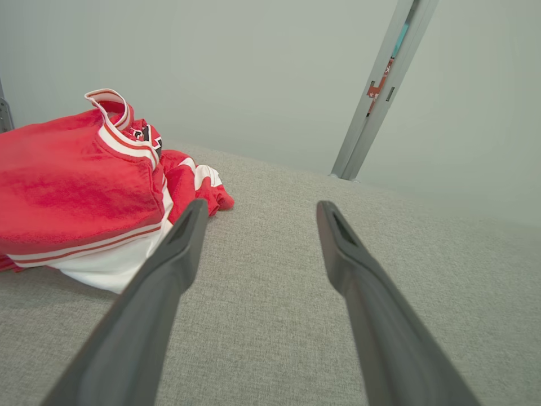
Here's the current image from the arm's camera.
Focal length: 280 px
- the point at <372, 272> vs the point at <239, 58> closest: the point at <372, 272>
- lens-to-point at <285, 283> distance: 10 in
- less depth (the point at <199, 122> vs the point at <242, 215>): the point at <242, 215>
- distance between the point at <199, 122> and the point at <242, 215>: 19 in
- direct distance the point at <285, 283>–the point at <408, 170>: 26 in
- the point at <315, 98> distance from viewpoint: 27 in
- the point at <408, 170> camera range: 31 in
- the point at <239, 58> to the point at <315, 98> straight line: 8 in
